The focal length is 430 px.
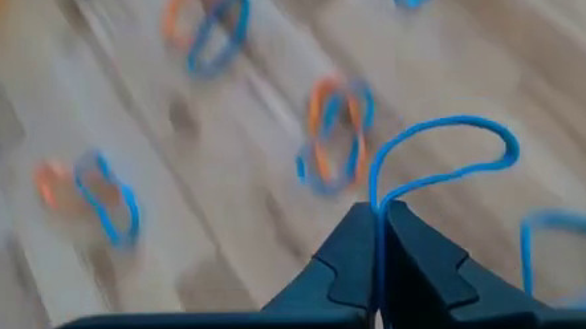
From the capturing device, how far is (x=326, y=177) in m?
0.277

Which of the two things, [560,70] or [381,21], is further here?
[381,21]

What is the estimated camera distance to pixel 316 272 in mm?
68

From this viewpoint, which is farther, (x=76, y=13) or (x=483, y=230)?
(x=76, y=13)

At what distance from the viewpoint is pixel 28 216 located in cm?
35.5

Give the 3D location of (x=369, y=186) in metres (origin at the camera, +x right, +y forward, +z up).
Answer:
(0.047, 0.261, -0.013)

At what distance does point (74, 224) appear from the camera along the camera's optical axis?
337mm

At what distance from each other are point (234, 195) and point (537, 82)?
0.678ft

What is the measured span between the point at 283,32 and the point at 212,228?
0.491 feet

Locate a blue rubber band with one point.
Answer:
[442, 161]

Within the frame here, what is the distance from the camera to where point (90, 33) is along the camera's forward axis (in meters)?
0.390

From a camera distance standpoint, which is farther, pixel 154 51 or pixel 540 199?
pixel 154 51

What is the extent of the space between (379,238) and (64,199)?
0.323 m

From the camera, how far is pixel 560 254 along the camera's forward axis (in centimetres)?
21.7

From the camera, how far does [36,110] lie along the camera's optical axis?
386 mm

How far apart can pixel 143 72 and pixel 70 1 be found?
4.95 inches

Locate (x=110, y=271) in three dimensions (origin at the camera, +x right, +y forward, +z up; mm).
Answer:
(-124, 315, -73)

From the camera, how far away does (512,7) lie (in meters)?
0.262
